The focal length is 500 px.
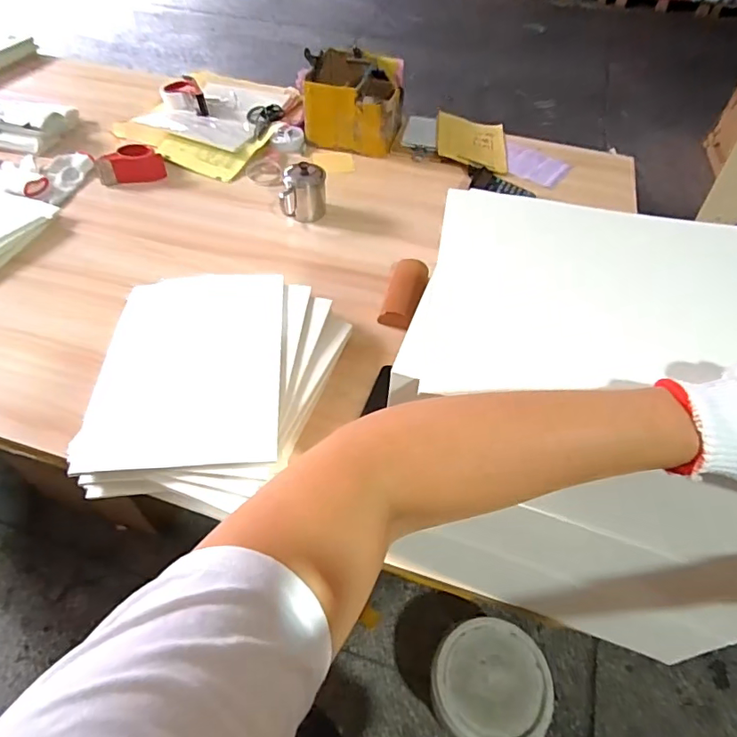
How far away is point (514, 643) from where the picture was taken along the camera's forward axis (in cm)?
114.3

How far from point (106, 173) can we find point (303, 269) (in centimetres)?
54.4

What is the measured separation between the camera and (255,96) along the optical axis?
1510 mm

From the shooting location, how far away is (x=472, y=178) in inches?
47.67

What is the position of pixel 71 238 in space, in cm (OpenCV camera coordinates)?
(-60.8, -26.5, 103.4)

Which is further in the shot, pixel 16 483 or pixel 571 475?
pixel 16 483

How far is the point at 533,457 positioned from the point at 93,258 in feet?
3.312

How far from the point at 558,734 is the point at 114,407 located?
4.229ft

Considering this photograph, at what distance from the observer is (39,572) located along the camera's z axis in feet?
5.076

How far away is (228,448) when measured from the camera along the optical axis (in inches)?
27.41

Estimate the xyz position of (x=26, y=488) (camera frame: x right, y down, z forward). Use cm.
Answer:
(-101.1, 35.4, 149.1)

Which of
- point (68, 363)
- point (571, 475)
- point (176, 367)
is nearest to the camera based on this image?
point (571, 475)

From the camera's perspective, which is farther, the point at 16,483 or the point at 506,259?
the point at 16,483

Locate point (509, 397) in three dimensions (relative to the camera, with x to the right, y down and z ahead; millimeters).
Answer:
(79, 16, 282)

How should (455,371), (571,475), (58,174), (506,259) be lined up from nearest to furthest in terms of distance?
(571,475), (455,371), (506,259), (58,174)

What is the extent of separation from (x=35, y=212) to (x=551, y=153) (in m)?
1.261

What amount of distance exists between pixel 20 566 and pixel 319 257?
4.332 ft

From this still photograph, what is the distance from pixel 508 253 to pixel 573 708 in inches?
51.88

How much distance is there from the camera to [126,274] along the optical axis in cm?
101.3

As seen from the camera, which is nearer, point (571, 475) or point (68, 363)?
point (571, 475)

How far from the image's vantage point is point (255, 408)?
0.736 m

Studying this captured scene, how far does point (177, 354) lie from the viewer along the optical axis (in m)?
0.791

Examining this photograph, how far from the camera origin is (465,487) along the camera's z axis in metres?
0.277
